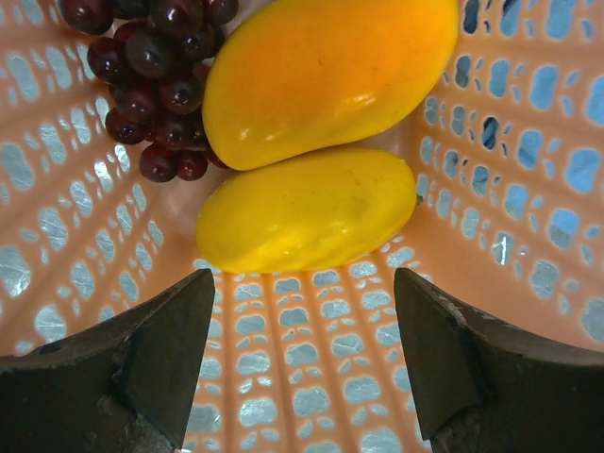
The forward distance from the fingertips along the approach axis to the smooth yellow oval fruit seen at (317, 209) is 0.034 m.
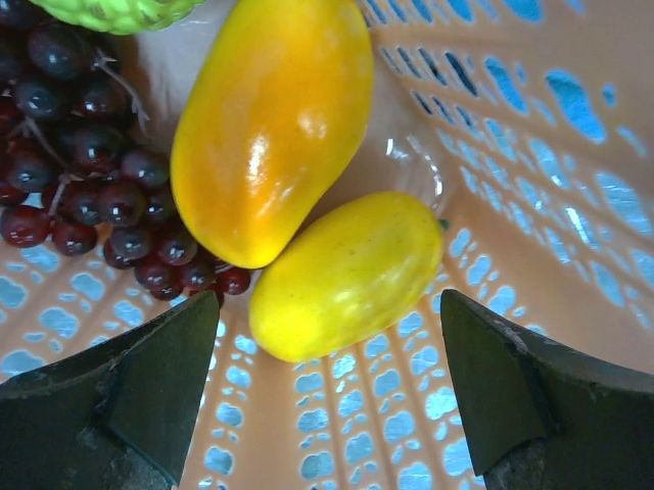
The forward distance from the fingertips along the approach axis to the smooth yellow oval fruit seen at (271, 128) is 0.046 m.
